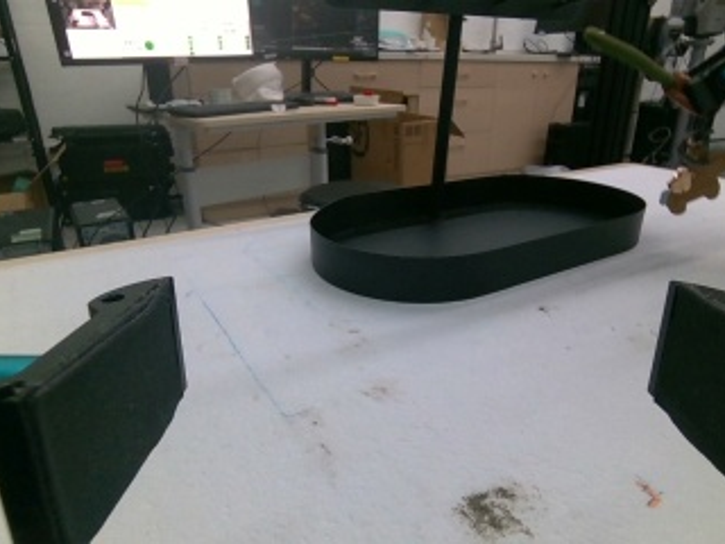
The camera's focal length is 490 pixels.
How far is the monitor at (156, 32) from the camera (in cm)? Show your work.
Physical size ≈ 60.2 cm
Edges: (53, 32), (250, 32)
Apparent size = 250 − 53 = 197 px
Distance from the camera = focal length × physical size / apparent size = 490 × 60.2 / 197 = 149.7 cm
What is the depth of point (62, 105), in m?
2.55
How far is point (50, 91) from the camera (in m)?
2.51
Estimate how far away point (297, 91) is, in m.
2.10
